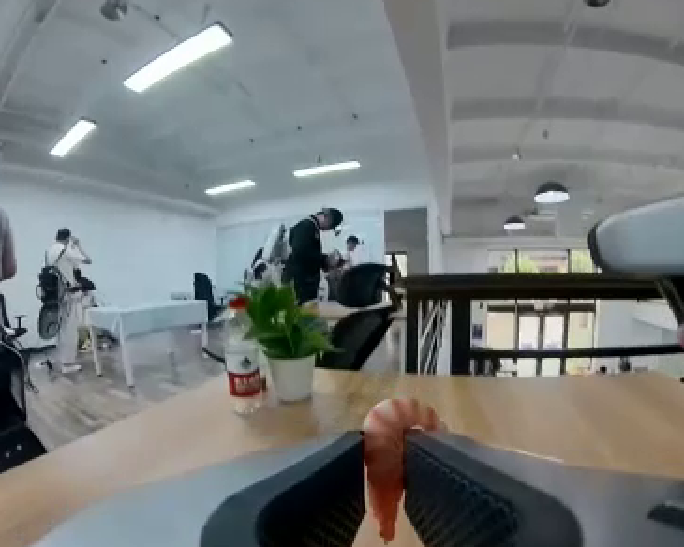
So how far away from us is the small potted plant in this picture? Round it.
0.6 metres

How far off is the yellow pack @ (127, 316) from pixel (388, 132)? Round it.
no yellow pack in view

